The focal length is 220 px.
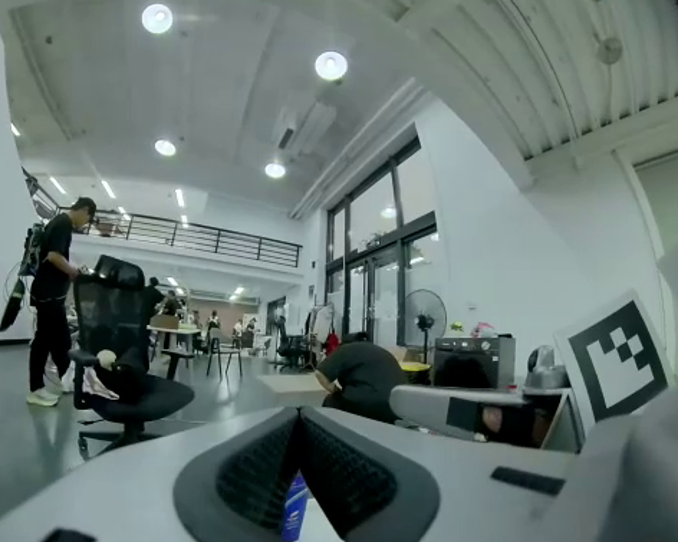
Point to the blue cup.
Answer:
(293, 506)

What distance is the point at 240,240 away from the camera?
20.291 feet

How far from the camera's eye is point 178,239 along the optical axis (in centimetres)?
526.6

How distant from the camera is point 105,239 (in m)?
3.787

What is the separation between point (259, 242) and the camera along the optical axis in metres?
6.469

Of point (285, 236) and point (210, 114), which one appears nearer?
point (210, 114)

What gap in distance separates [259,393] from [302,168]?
5.973 m

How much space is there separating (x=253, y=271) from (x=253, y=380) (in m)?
3.737

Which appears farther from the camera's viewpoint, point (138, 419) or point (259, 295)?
point (259, 295)

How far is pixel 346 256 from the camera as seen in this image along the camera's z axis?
5.410 metres

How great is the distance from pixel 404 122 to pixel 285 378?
531.8 cm

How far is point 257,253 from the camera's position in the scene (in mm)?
6353

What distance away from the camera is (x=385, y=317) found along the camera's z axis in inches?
161.72

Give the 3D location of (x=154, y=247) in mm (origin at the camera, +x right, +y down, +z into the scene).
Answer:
(-4809, -763, 4546)

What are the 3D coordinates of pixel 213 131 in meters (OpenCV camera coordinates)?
(-3.126, -3.846, 4.777)

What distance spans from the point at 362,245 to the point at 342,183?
183.4 centimetres

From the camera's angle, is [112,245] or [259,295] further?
[259,295]

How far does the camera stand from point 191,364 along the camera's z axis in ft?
7.235
